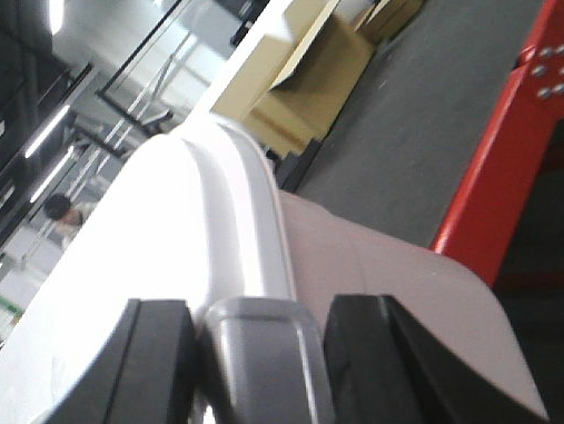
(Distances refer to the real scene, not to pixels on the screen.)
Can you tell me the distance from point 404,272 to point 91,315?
122 millimetres

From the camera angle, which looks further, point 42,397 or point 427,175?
point 427,175

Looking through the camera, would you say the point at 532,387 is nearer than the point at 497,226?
Yes

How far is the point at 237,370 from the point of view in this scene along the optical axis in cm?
10.1

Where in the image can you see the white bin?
(178, 226)

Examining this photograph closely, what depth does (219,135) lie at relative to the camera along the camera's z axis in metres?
0.19

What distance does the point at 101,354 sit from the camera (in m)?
0.09

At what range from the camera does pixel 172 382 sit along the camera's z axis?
83 mm

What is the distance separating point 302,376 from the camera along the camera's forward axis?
0.10m

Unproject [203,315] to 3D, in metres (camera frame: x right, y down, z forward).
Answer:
(-0.017, 0.023, 0.121)

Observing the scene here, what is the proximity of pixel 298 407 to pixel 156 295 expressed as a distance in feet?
0.23

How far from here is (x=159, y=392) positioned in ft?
0.27

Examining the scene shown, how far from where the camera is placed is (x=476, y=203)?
0.74m

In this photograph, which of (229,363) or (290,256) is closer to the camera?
(229,363)

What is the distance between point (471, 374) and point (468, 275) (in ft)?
0.76

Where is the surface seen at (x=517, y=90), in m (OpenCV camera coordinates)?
(0.354, -0.184, 0.846)

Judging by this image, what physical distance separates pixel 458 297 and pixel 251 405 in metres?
0.17

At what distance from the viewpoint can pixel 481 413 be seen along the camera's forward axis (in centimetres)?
7.8
